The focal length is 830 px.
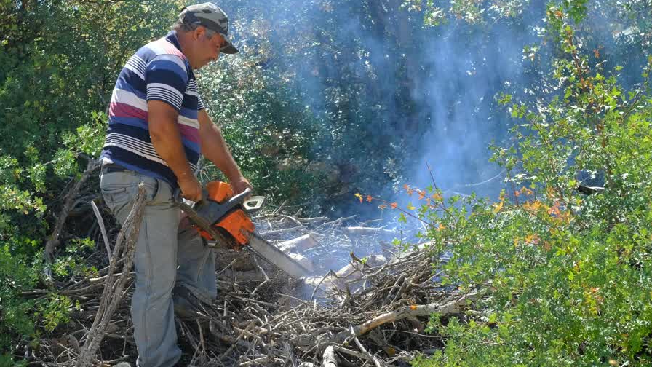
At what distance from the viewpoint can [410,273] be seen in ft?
15.6

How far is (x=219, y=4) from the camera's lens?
10.1 metres

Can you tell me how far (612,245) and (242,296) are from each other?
8.88 feet

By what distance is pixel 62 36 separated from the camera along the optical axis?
25.3 feet

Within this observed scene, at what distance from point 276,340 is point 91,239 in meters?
1.85

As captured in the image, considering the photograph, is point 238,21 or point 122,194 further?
point 238,21

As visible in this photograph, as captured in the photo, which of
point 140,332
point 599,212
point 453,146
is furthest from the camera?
point 453,146

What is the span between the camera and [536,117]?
4296 millimetres

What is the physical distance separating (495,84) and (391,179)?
1.63 m

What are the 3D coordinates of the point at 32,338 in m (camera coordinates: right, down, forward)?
(-1.69, 0.89, 4.89)

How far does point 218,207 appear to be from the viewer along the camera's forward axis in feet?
15.3

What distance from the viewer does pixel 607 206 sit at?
380 cm

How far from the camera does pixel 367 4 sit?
992 cm

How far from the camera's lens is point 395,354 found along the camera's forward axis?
14.9ft

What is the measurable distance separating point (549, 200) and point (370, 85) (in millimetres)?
6141

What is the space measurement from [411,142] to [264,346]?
220 inches

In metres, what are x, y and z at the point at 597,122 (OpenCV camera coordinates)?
(1.39, -0.31, 4.21)

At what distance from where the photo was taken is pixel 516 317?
10.7ft

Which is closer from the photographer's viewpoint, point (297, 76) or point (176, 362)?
point (176, 362)

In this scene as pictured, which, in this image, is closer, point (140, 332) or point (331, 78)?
point (140, 332)

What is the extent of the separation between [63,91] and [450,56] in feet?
14.3

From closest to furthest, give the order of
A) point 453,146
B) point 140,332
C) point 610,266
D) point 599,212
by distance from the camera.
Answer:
1. point 610,266
2. point 599,212
3. point 140,332
4. point 453,146

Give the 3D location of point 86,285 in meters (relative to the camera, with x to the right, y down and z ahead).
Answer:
(-1.51, 0.64, 5.33)
